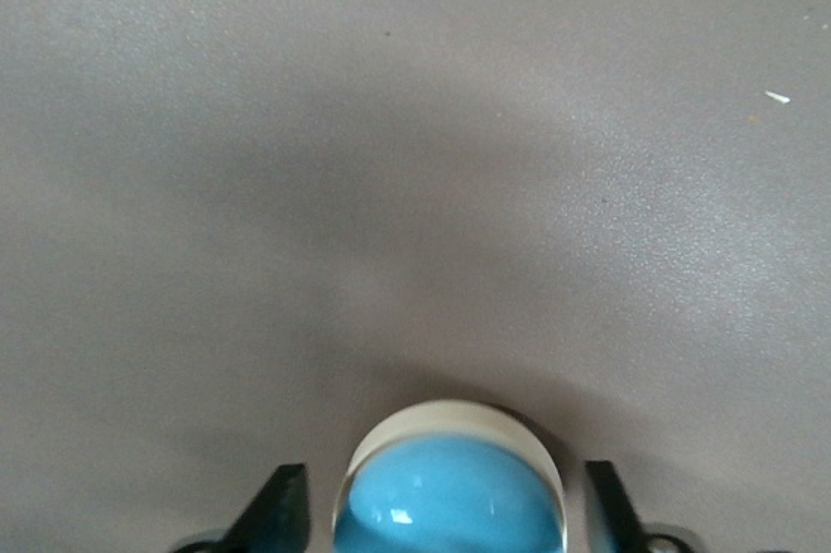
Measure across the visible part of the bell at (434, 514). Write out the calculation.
Actual size ≈ 5.7 cm
Edges: (335, 514), (563, 514)
Size in the image = 563 - 335 = 228 px
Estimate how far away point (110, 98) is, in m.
0.157
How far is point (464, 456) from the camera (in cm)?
14.2
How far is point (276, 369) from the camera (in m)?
0.164
